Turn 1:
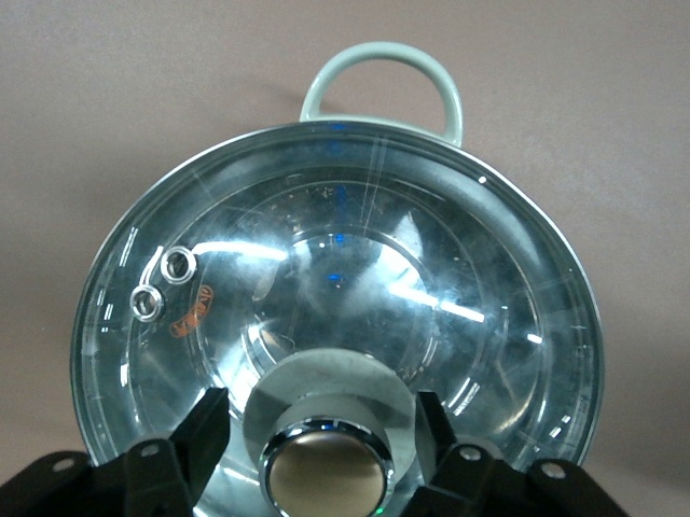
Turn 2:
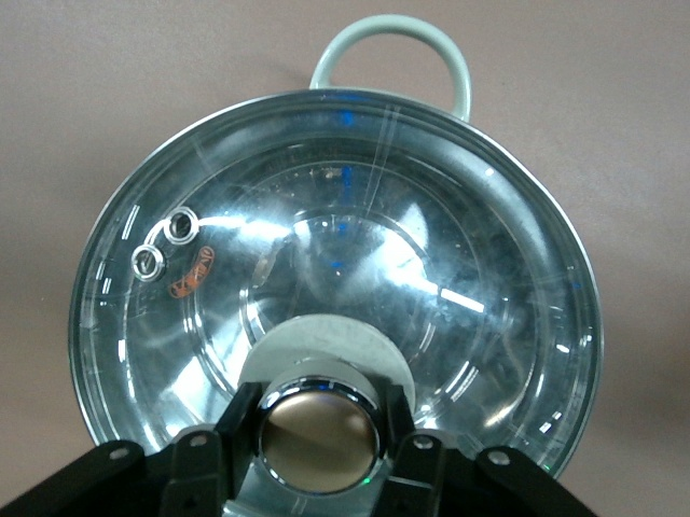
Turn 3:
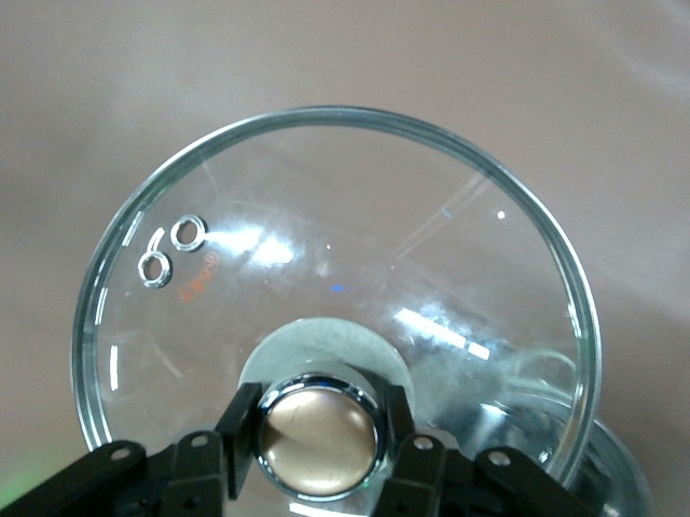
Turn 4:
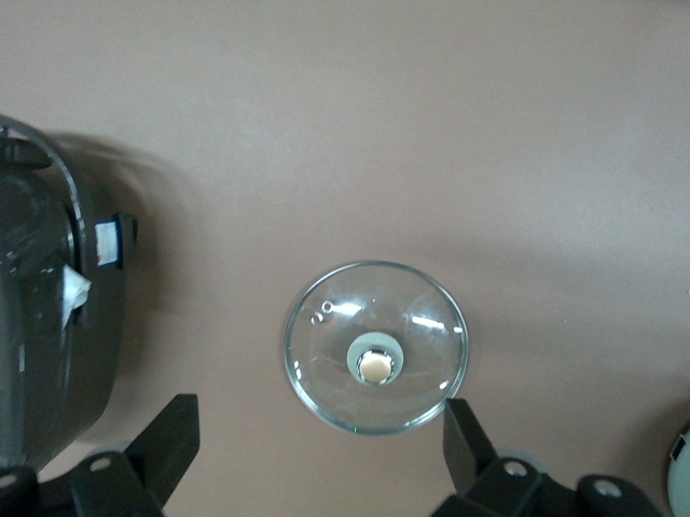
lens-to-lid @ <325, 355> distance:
56.0 centimetres
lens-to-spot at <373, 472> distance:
58.6 centimetres
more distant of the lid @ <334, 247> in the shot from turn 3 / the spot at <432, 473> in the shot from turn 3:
the lid @ <334, 247> in the shot from turn 3
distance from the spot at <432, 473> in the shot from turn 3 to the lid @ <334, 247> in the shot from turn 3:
11.4 centimetres
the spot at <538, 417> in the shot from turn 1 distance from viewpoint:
19.4 centimetres
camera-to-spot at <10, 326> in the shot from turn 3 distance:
52.0 centimetres
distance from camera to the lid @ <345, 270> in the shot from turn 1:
19.3 centimetres
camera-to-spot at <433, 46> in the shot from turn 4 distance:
49.8 centimetres
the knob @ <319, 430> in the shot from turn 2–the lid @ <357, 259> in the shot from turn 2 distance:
7.7 centimetres
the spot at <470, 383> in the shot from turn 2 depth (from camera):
19.4 centimetres
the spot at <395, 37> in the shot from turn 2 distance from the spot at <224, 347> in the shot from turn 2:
23.3 centimetres
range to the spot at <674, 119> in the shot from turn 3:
43.3 centimetres
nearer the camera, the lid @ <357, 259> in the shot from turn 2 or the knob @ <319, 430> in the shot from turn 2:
the knob
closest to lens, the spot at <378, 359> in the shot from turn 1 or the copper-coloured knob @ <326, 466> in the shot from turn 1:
the copper-coloured knob @ <326, 466> in the shot from turn 1
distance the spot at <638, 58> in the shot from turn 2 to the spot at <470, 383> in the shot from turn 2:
26.0 centimetres
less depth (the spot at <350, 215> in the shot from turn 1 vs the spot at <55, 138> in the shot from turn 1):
the spot at <350, 215> in the shot from turn 1
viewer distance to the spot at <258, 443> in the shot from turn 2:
13.1 centimetres
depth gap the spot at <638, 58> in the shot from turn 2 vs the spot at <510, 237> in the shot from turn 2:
11.3 centimetres
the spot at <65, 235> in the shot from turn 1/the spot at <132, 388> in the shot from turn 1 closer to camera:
the spot at <132, 388> in the shot from turn 1
